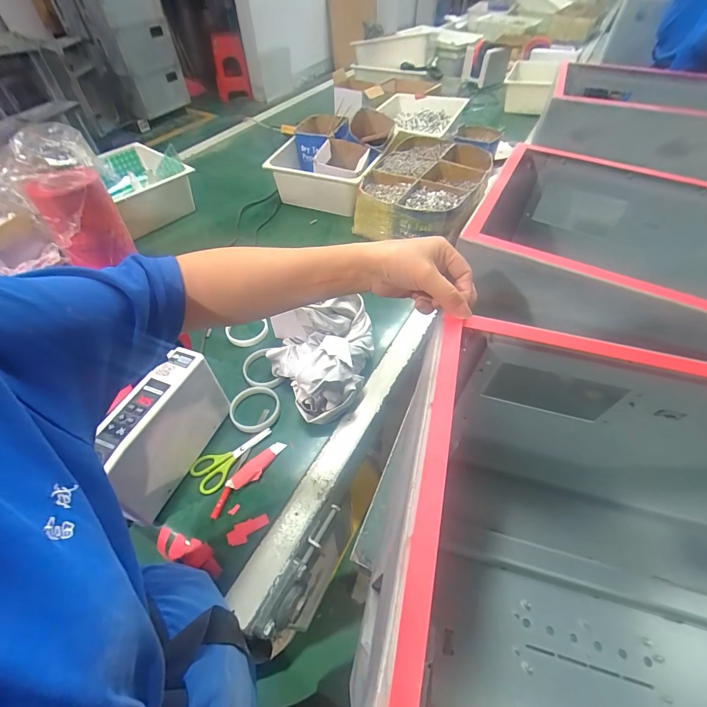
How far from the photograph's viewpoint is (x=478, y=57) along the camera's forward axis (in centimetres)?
170.4

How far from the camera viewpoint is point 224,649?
0.342m

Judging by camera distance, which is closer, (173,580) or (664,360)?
(664,360)

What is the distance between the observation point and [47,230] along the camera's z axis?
0.650m

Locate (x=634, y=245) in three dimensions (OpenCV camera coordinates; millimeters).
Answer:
(487, -188, 605)

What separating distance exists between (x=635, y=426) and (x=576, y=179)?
1.374 ft

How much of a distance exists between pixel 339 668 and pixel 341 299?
3.329 feet

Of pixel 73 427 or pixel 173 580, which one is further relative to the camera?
pixel 173 580

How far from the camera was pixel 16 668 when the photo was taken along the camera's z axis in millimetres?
150

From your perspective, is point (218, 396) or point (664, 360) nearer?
point (664, 360)

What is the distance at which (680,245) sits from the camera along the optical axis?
1.869 feet

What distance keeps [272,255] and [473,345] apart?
211 mm

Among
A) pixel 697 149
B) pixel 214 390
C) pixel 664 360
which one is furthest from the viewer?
pixel 697 149

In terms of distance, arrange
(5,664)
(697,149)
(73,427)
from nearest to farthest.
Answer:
(5,664) → (73,427) → (697,149)

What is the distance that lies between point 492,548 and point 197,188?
43.87 inches

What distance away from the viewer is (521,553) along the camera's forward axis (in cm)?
46.8

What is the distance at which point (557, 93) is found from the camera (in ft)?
2.446

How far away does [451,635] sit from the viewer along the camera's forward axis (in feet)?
1.389

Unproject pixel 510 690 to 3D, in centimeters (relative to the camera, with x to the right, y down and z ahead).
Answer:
(17.6, 37.9, 39.3)

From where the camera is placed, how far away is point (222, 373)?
644mm

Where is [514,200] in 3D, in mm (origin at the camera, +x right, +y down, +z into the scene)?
(293, -279, 635)

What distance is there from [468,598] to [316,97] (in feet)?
6.303

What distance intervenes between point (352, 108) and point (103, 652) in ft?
4.766
